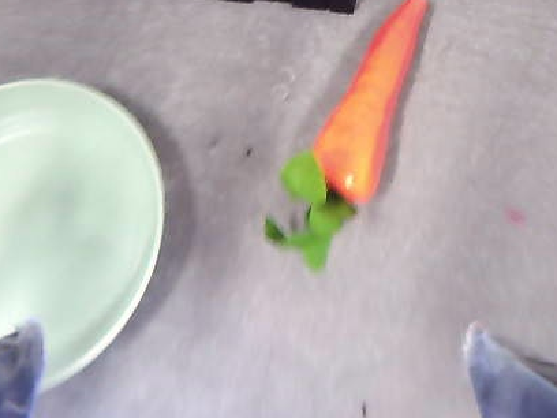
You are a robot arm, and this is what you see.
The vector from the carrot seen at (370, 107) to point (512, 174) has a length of 3.5 in.
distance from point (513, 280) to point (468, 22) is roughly 6.4 in
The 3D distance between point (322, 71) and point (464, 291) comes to 6.4 in.
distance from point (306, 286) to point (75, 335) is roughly 5.6 in
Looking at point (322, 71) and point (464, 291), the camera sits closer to point (464, 291).
